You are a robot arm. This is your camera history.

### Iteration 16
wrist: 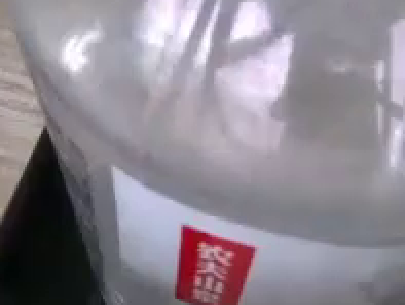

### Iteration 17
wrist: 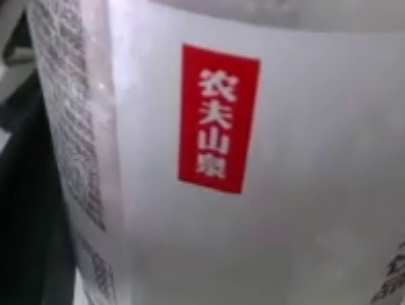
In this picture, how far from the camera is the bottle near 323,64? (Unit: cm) 5.5 centimeters
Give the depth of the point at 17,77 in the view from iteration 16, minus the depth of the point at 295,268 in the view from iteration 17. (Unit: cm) 14.2 centimeters
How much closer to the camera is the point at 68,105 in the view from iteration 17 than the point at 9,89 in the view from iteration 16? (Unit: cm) 14.7 centimeters
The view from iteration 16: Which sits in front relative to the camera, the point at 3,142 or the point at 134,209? The point at 134,209
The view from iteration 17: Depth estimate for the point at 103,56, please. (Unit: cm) 6.1 centimeters
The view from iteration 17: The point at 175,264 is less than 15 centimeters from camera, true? Yes
